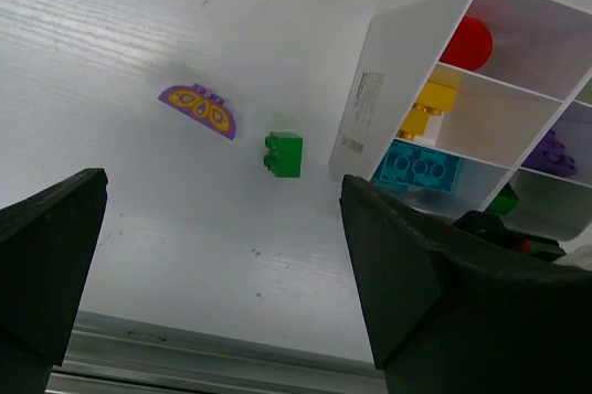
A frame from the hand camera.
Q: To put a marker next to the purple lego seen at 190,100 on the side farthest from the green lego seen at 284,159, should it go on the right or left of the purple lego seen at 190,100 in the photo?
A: Left
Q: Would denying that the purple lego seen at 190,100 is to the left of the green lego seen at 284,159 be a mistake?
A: Yes
